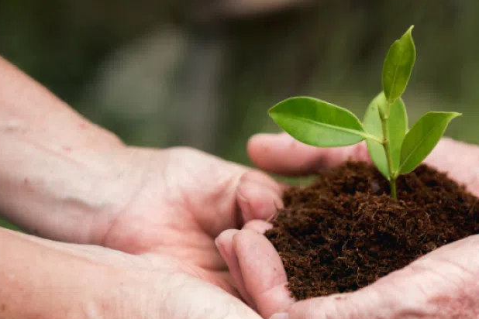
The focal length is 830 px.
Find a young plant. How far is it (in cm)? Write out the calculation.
Position in the image: (377, 122)
Edges: (276, 122), (458, 115)
Span in the image = sqrt((458 - 276)^2 + (122 - 115)^2) = 182 px
True span: about 8.0 cm
Depth = focal length * true span / span in the image = 830 * 8.0 / 182 = 36.5 cm
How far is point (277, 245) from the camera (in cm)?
37.6
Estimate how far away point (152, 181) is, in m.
0.429
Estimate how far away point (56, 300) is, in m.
0.332
